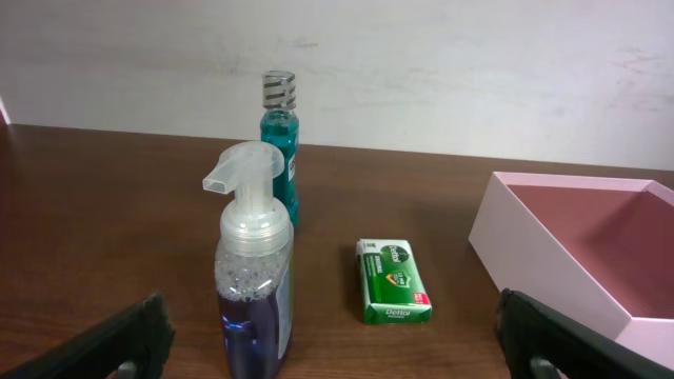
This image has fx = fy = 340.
My fingers vs the teal bottle: how far apart, left to right?
Answer: left: 5.6 centimetres
teleop check: sideways distance from claw to the soap box at [396, 303]?
Answer: right: 5.0 centimetres
How much more must the gripper move forward for its fingers to be level with the teal bottle?
Answer: 25.3 centimetres
